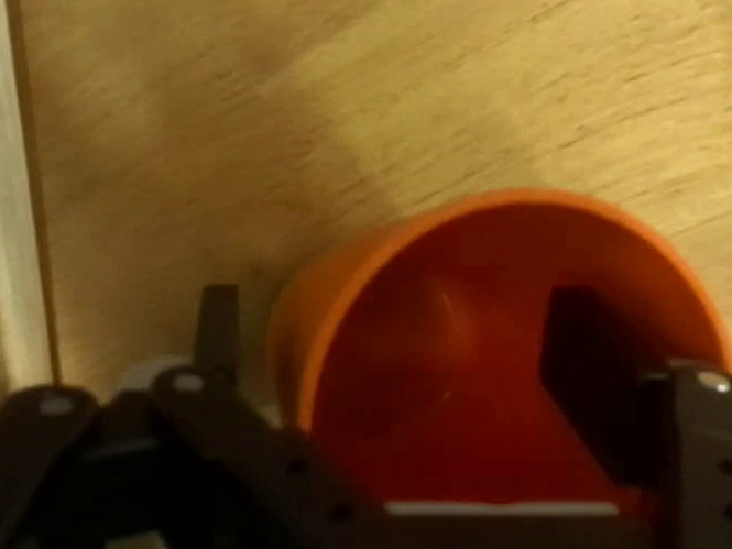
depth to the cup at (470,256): 0.204 m
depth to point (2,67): 0.179 m
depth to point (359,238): 0.210 m
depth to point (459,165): 0.217 m
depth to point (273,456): 0.096 m
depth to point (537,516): 0.100 m
